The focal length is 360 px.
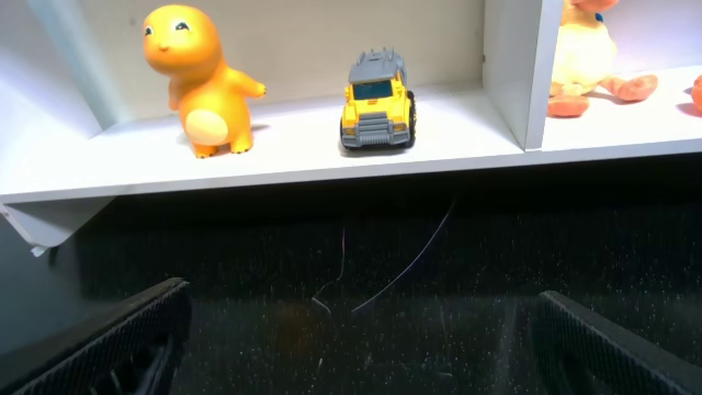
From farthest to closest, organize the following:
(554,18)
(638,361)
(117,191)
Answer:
(117,191), (554,18), (638,361)

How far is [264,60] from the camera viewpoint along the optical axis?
0.456 m

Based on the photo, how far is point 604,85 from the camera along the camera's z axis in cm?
33.1

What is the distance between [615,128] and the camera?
282 mm

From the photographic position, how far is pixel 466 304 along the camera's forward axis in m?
0.274

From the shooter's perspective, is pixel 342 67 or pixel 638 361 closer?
pixel 638 361

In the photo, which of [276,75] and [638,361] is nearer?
[638,361]

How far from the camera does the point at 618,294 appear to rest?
260 millimetres

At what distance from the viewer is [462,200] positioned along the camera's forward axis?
0.388 m

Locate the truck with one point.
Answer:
(377, 101)

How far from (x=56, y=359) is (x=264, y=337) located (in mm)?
229

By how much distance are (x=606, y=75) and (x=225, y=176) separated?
357 millimetres

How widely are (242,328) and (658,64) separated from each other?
0.506m

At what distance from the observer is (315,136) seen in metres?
0.365

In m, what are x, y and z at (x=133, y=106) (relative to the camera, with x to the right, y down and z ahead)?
(-0.310, -0.135, 0.522)

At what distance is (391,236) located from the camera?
35.6 cm

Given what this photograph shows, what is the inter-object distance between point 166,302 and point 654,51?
51.3 centimetres

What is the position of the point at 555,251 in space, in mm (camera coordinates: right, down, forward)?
(184, 46, 306)
